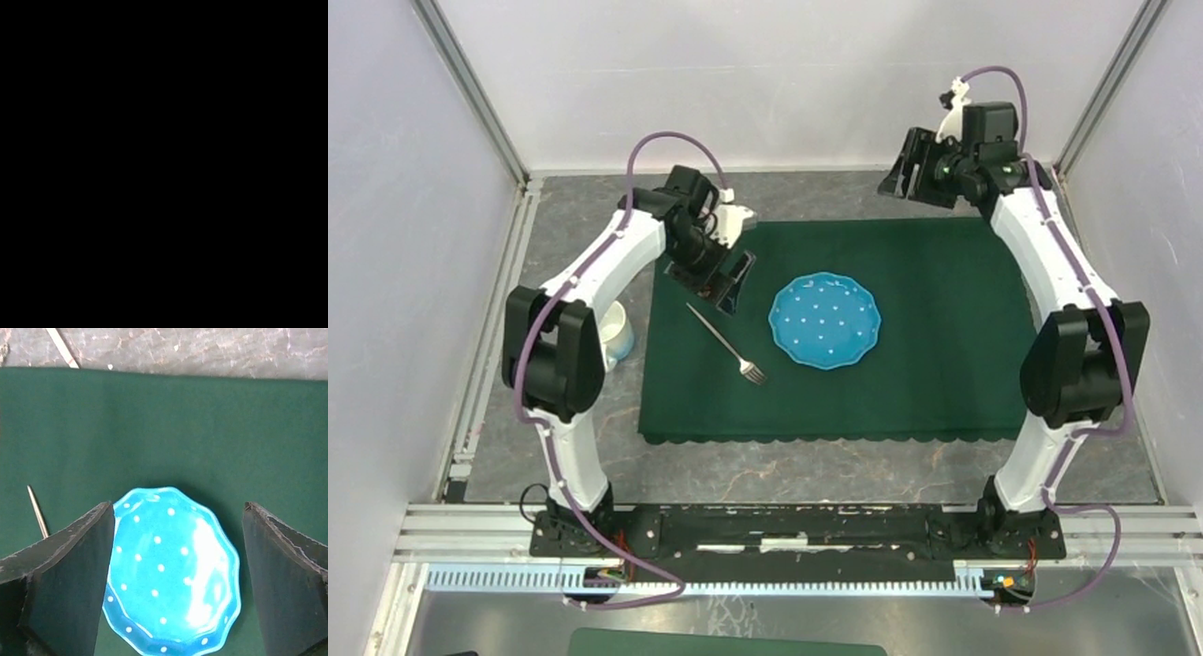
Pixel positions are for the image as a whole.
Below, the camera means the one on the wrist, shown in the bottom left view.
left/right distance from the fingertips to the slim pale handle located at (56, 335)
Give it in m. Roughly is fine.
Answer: left 0.18 m
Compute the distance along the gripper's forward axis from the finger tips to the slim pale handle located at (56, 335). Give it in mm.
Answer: about 369 mm
